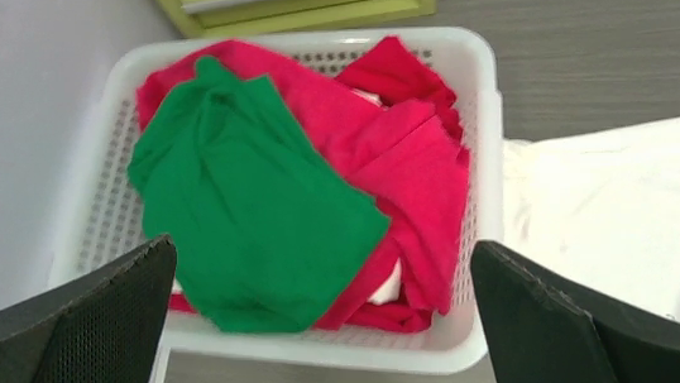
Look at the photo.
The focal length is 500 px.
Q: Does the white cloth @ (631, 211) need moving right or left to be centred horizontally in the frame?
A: Left
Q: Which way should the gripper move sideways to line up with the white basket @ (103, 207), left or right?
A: Left
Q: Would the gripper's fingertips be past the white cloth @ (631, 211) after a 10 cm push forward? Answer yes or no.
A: No
